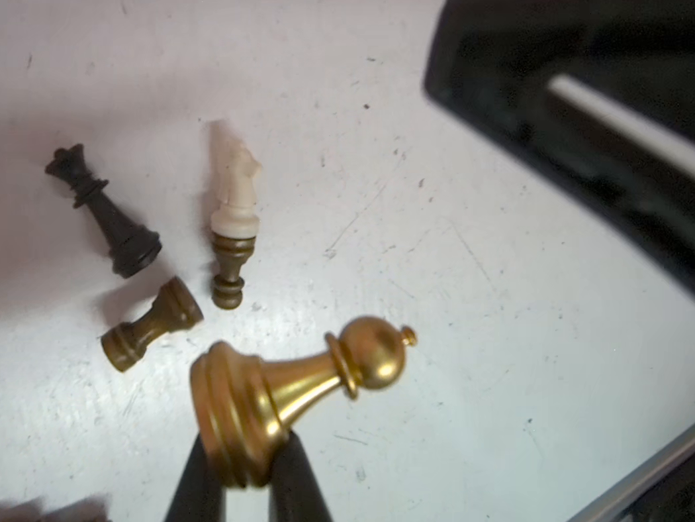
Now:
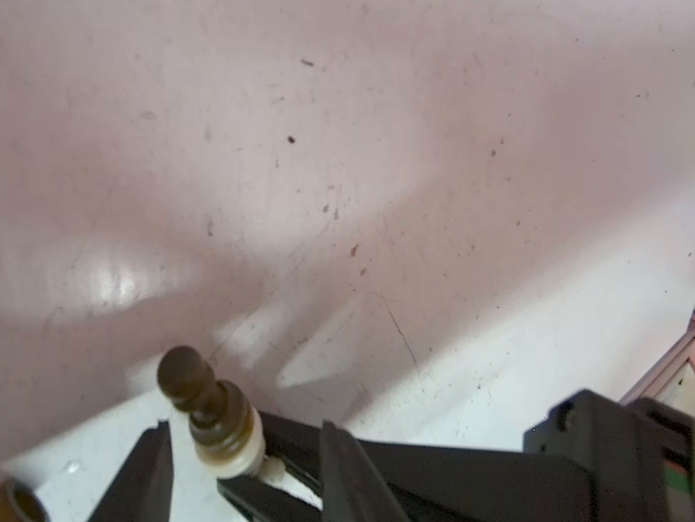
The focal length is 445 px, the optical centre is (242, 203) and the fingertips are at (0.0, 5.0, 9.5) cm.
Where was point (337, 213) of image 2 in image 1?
[405, 155]
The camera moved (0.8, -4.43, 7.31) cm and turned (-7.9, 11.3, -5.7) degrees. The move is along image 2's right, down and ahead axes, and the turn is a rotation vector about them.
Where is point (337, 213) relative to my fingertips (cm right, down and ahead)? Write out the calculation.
In image 1: (405, 155)
Lens distortion: small
Corrected for the turn = (405, 155) rotated by (7.9, -11.3, 5.7) degrees = (320, 108)
Parallax in y = 108 - 213 = -105 px
Pixels from centre = 108 - 203 = -95 px
Depth = (focal length · move down - pixels from centre · move ahead) / parallax = (445 · (-4.43) - (-95) · 7.31) / (-105) = (-1971.35 - (-694.45)) / (-105) = -1276.9 / (-105) = 12.2 cm
Right of the camera = (x - centre x) · depth / focal length = (337 - 242) · 12.2 / 445 = 2.6 cm
Down from the camera = (y - centre y) · depth / focal length = (213 - 203) · 12.2 / 445 = 0.3 cm
Offset = (right, down, depth) - fingertips = (2.6, 0.3, 12.2) - (0.0, 5.0, 9.5) = (2.6, -4.7, 2.7) cm
Between the fingers? no
